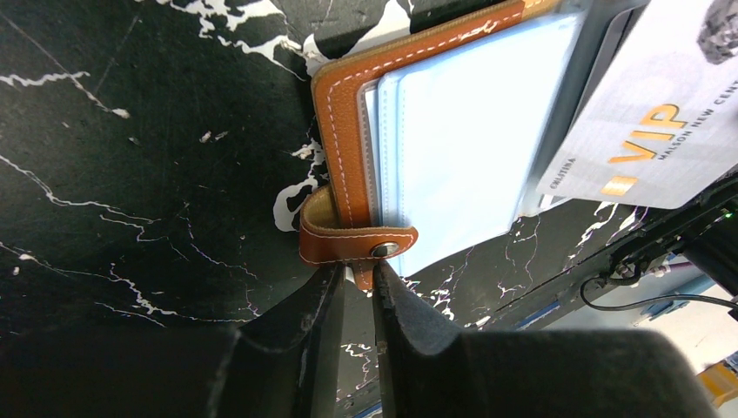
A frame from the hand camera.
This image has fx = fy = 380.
How far am I from the white credit card located at (x=649, y=147), measured at the fingertips, in centimetres?
Answer: 10.6 cm
